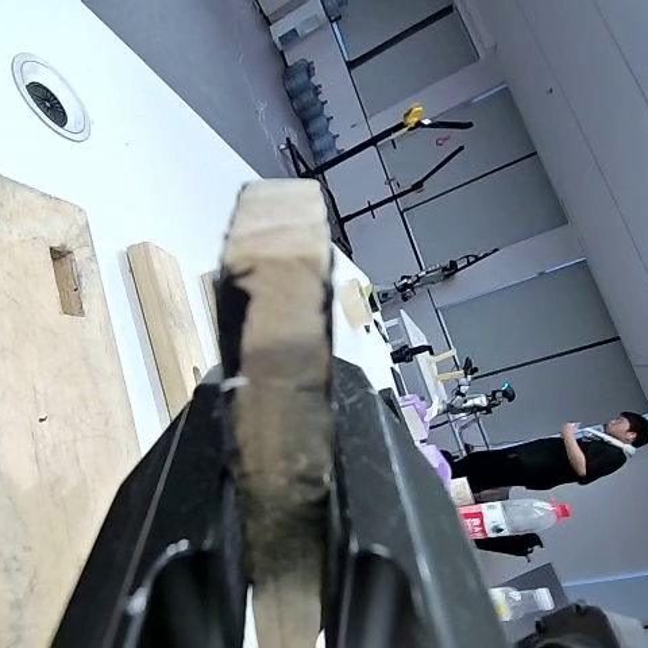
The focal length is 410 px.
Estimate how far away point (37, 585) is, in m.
0.149
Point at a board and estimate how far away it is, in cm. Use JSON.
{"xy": [172, 334], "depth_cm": 28.1}
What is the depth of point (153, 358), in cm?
28.5
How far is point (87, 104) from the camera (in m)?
0.310
